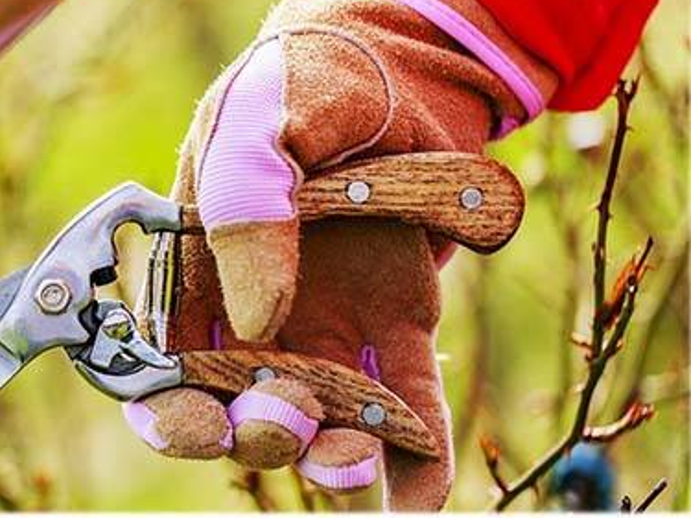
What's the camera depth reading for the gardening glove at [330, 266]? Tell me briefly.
Maybe 76.3 centimeters.

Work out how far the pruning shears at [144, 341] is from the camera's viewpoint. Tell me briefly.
75.2 centimeters.

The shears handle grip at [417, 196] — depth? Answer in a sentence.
It's about 74.5 centimeters away.

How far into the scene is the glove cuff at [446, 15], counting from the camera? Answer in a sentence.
Its depth is about 76.5 centimeters.

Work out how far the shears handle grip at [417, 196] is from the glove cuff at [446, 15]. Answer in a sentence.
I get 5.8 centimeters.

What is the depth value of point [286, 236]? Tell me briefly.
Depth: 70.5 centimeters.

